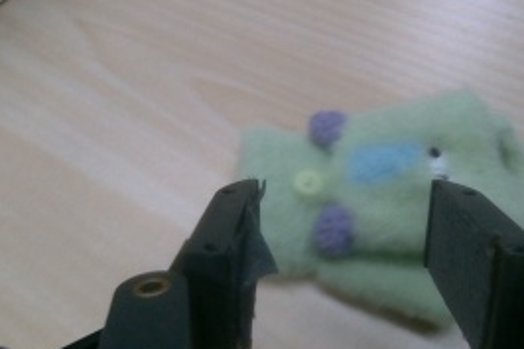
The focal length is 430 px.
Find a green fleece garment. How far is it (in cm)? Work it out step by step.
Pixel: (347, 172)
Edges: (374, 111), (426, 322)
Span in pixels = √((426 − 374)² + (322 − 111)²) = 217 px
True span ≈ 7.8 cm
Distance = focal length × true span / span in pixels = 430 × 7.8 / 217 = 15.5 cm
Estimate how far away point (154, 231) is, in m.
0.167
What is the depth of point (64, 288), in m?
0.157
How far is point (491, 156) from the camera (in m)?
0.149
